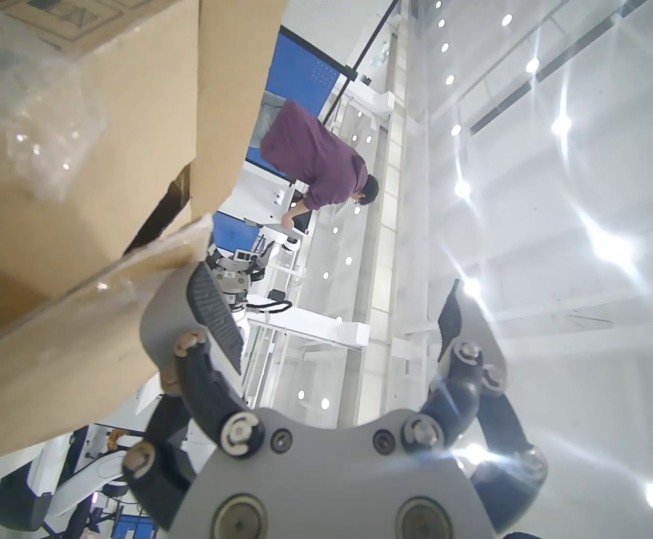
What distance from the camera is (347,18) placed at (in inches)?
62.33

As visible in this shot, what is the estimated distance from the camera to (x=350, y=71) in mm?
1878

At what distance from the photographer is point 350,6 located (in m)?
1.52

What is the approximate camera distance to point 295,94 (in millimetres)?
2104

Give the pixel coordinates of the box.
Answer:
(102, 179)

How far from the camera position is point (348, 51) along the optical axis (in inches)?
69.23

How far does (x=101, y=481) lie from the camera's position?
3.982 feet

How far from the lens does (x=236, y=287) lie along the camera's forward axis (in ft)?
1.48
